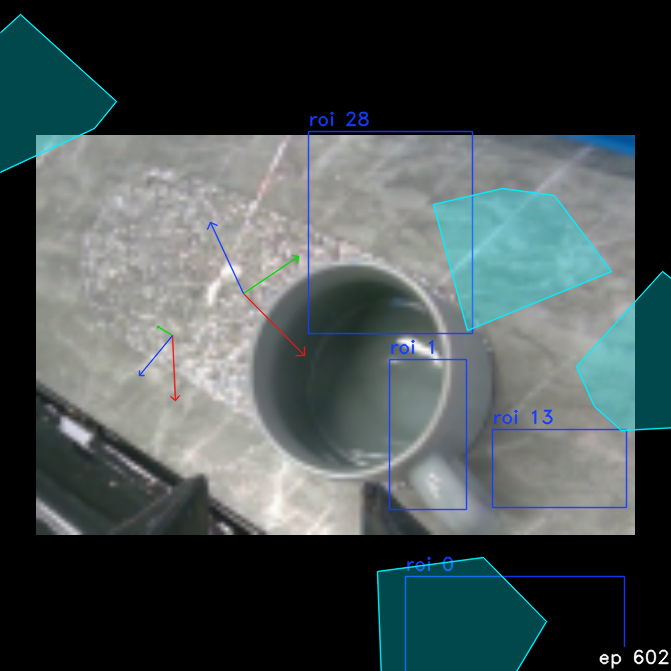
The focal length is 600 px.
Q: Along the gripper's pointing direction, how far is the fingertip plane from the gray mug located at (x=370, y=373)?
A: 14.4 cm
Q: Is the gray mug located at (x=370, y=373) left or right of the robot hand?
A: Right
